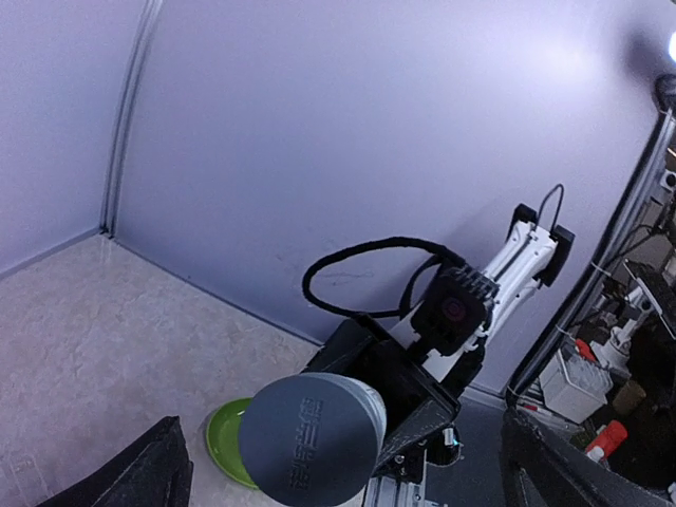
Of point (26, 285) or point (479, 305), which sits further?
point (26, 285)

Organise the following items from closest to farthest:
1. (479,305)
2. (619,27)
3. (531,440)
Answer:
(531,440), (479,305), (619,27)

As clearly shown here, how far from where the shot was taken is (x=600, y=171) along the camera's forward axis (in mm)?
557

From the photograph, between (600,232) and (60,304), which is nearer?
(60,304)

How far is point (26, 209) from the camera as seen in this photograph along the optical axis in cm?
52.8

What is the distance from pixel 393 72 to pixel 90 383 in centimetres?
68.0

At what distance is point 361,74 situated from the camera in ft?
1.953

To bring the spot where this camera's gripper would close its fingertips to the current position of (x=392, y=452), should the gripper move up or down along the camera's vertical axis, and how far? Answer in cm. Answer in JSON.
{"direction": "down", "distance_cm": 5.2}

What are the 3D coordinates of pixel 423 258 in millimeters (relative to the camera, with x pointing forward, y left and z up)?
(686, -156, -9)

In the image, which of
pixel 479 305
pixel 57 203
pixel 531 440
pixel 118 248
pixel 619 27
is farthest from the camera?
pixel 118 248

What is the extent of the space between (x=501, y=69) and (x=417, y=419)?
58.4 centimetres

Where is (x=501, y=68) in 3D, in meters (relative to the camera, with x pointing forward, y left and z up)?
(0.541, -0.276, 0.316)

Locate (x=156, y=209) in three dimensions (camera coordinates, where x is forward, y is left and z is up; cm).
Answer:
(77.2, 41.2, 9.9)

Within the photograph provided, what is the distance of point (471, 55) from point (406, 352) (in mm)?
534

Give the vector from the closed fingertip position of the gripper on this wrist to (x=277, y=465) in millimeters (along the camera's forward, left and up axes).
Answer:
(32, 25, -30)

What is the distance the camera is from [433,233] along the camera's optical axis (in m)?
0.666

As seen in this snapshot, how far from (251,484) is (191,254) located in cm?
53.9

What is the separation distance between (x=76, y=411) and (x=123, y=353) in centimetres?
13.4

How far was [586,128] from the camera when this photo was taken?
0.539m

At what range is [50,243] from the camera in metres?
0.619

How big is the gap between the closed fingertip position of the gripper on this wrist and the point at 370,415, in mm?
32

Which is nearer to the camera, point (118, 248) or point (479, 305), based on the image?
point (479, 305)

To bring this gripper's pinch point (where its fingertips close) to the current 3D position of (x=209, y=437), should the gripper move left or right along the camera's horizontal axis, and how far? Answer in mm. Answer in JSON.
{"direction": "left", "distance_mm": 167}

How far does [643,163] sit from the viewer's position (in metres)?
0.525

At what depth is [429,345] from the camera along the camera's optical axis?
0.767 feet

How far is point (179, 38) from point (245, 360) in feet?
2.113

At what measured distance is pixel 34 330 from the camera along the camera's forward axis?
0.439 metres
